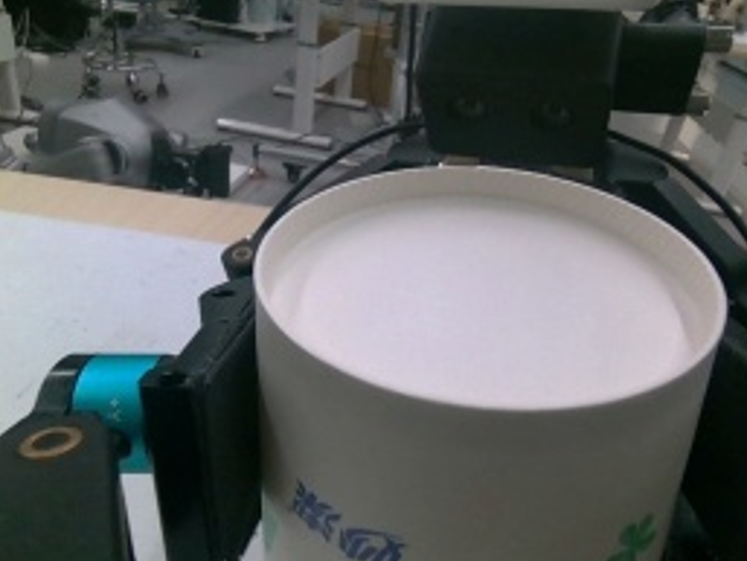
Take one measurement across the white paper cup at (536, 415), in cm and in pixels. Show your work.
Real span ≈ 5.1 cm
Opposite edges: (265, 415), (696, 415)
Span in the image = 696 - 265 = 431 px
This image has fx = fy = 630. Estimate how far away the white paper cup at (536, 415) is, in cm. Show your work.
Depth = focal length * real span / span in the image = 630 * 5.1 / 431 = 7.5 cm
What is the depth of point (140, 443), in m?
0.08
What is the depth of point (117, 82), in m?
2.96
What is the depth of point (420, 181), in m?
0.10
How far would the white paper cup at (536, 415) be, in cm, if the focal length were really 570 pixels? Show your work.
Depth = focal length * real span / span in the image = 570 * 5.1 / 431 = 6.7 cm
